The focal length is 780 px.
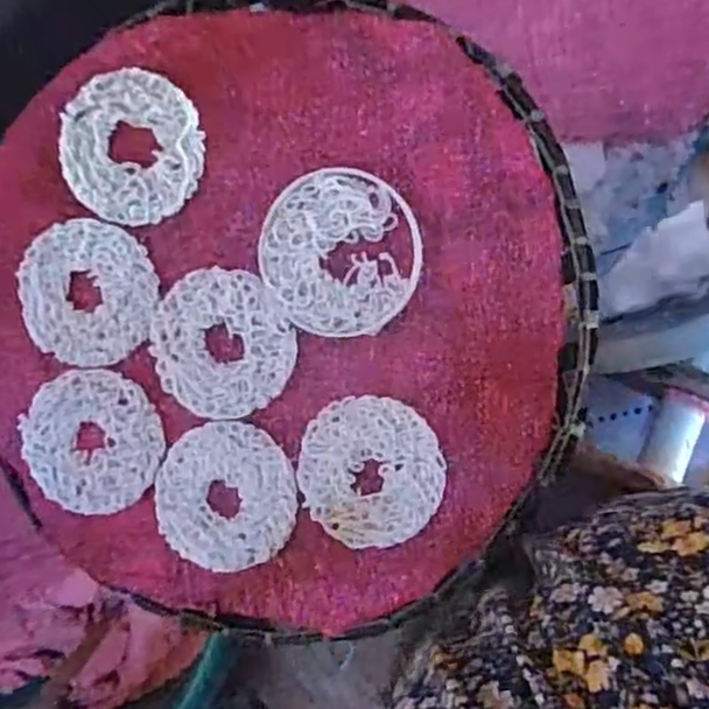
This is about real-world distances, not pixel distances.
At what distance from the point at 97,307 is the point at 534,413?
0.255 meters

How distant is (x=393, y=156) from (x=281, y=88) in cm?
7.5

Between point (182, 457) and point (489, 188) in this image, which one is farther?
point (182, 457)

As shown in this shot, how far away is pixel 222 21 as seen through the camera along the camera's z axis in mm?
449

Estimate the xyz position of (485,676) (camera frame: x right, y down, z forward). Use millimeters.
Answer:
(54, 134, 313)

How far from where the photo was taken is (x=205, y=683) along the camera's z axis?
474 mm

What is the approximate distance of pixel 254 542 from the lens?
44.0 centimetres

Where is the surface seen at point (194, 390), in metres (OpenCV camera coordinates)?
(-0.089, 0.020, 0.451)

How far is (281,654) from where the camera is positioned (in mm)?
631

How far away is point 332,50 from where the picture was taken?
0.430 meters

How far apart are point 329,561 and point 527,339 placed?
16.4 cm

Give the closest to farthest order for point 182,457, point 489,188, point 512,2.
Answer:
point 489,188
point 182,457
point 512,2

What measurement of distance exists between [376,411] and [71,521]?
194mm

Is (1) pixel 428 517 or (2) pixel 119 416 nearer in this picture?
(1) pixel 428 517

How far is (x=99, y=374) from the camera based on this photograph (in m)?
0.468

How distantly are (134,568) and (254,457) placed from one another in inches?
4.00

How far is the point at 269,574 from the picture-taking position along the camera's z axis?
443 mm

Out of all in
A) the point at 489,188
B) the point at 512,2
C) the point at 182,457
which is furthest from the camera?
the point at 512,2

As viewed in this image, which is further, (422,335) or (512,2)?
(512,2)

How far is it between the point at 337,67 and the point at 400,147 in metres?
0.055

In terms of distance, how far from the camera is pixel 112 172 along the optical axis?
0.466 meters

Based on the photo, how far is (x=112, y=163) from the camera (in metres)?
0.466

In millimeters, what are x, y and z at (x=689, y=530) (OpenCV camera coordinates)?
(141, 74, 311)
